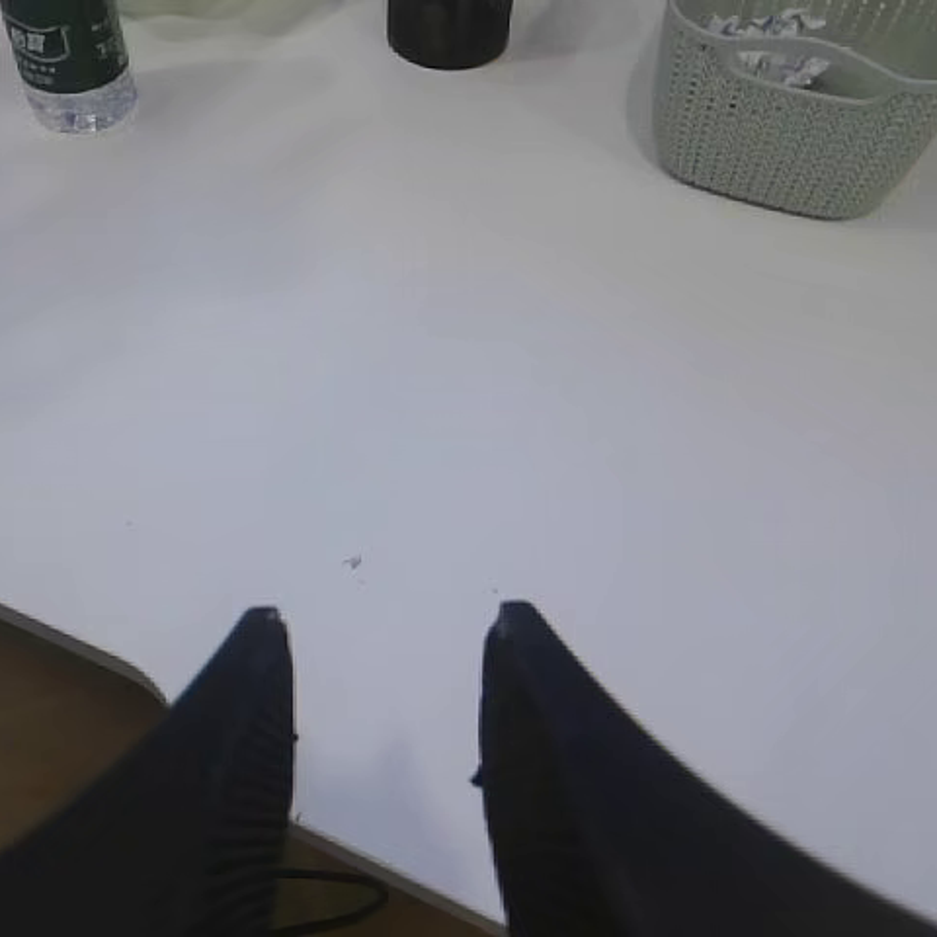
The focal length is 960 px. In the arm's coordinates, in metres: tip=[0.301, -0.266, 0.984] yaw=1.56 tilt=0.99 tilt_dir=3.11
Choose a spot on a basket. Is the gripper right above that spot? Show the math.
Basket: at (811, 110)
Where the gripper would land: (357, 881)
Gap right in the picture ≈ 0.218 m
Gap up in the picture ≈ 0.328 m
Picture right, in the arm's axes = (cos(yaw), sin(yaw)) = (cos(1.56), sin(1.56)) = (0.011, 1.000)
Picture up, in the arm's axes = (-sin(yaw), cos(yaw)) = (-1.000, 0.011)
Move = gap right × picture right + gap up × picture up = 0.218 × (0.011, 1.000) + 0.328 × (-1.000, 0.011) = (-0.326, 0.222) m
New position = tip + move = (0.301, -0.266) + (-0.326, 0.222) = (-0.025, -0.044) m
Distance to move = √((-0.326)² + 0.222²) = 0.394 m
Lined up (within 0.02 m)? 0.394 ≥ 0.02, so no
